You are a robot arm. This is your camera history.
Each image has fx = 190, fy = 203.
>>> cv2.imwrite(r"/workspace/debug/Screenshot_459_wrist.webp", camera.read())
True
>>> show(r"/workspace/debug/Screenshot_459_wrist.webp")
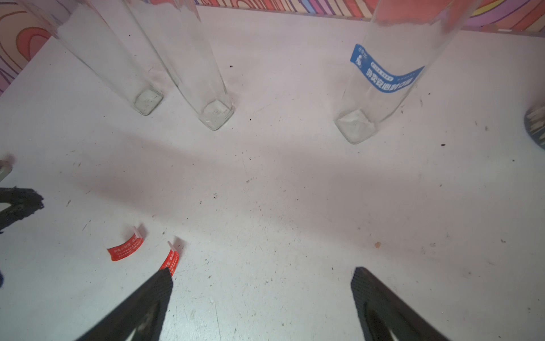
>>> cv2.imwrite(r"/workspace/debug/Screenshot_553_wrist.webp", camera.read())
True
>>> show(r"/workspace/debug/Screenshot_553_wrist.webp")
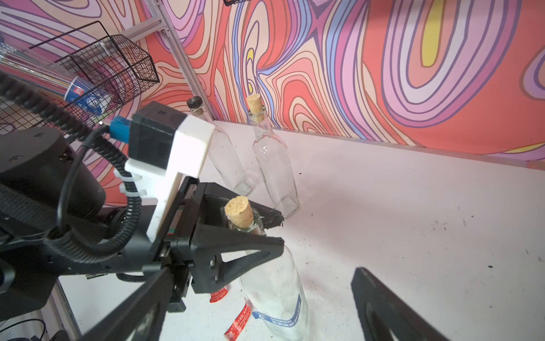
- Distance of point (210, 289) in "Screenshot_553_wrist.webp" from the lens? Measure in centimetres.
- 17.6 centimetres
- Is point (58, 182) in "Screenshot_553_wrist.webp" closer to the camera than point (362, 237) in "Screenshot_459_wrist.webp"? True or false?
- true
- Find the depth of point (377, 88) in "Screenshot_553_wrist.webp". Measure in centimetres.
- 47.8 centimetres
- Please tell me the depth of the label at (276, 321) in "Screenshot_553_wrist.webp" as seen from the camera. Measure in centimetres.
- 23.7 centimetres
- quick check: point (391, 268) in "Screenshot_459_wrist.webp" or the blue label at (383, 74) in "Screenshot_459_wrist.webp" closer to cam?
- the blue label at (383, 74) in "Screenshot_459_wrist.webp"
